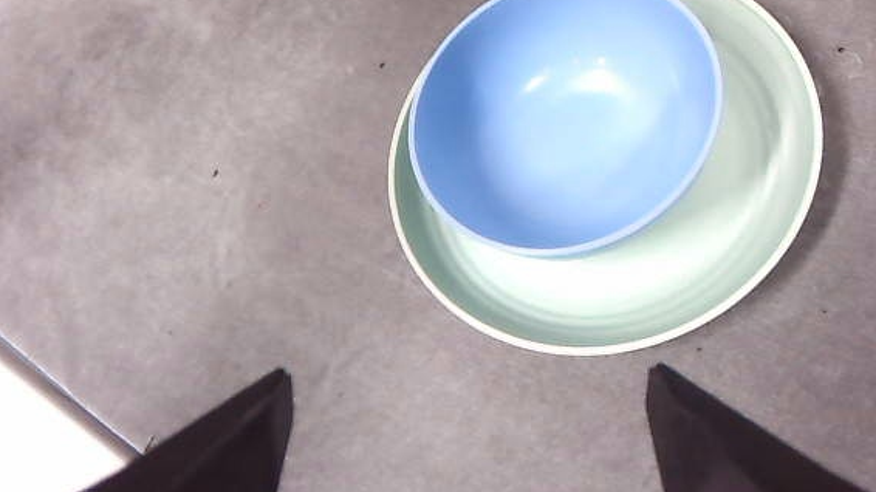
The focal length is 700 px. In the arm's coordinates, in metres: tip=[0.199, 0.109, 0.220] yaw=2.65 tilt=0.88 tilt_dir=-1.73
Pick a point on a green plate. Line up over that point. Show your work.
Green plate: pixel (735, 225)
Going straight down, the gripper lands at: (645, 486)
Error right in the image ~ 0.053 m
Error up in the image ~ 0.108 m
Image right, in the arm's axes = (cos(yaw), sin(yaw)) = (cos(2.65), sin(2.65)) = (-0.882, 0.472)
Image up, in the arm's axes = (-sin(yaw), cos(yaw)) = (-0.472, -0.882)
Move = error right * image right + error up * image up = 0.053 * (-0.882, 0.472) + 0.108 * (-0.472, -0.882) = (-0.098, -0.070) m
Target = tip + move = (0.199, 0.109) + (-0.098, -0.070) = (0.101, 0.039) m
Distance to move = sqrt((-0.098)**2 + (-0.070)**2) = 0.120 m
Lined up to begin with (within 0.02 m)? 0.120 >= 0.02, so no
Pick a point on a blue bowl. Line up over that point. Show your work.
Blue bowl: pixel (565, 109)
Going straight down, the gripper lands at: (645, 486)
Error right in the image ~ -0.020 m
Error up in the image ~ 0.186 m
Image right, in the arm's axes = (cos(yaw), sin(yaw)) = (cos(2.65), sin(2.65)) = (-0.882, 0.472)
Image up, in the arm's axes = (-sin(yaw), cos(yaw)) = (-0.472, -0.882)
Move = error right * image right + error up * image up = -0.020 * (-0.882, 0.472) + 0.186 * (-0.472, -0.882) = (-0.070, -0.173) m
Target = tip + move = (0.199, 0.109) + (-0.070, -0.173) = (0.129, -0.064) m
Distance to move = sqrt((-0.070)**2 + (-0.173)**2) = 0.187 m
Lined up to begin with (within 0.02 m)? 0.187 >= 0.02, so no
